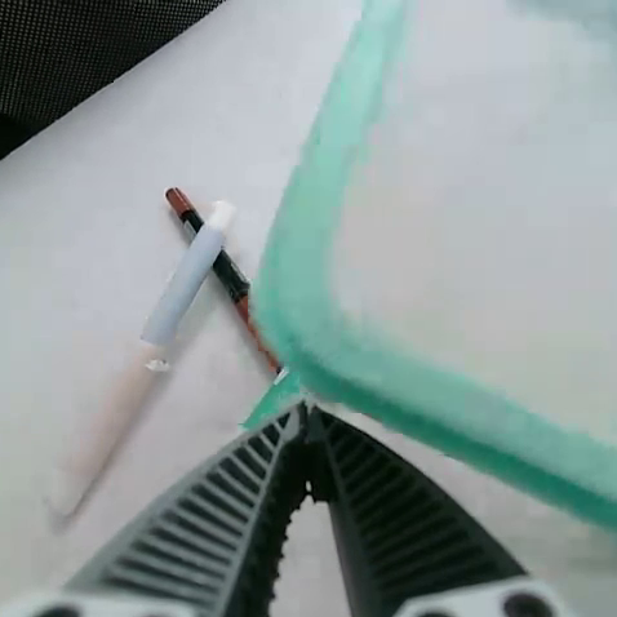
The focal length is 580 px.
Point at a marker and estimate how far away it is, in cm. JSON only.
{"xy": [78, 471], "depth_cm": 21.3}
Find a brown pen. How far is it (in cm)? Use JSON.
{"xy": [225, 267], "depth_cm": 24.1}
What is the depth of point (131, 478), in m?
0.213
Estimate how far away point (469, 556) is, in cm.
8.9
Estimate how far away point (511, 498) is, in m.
0.170
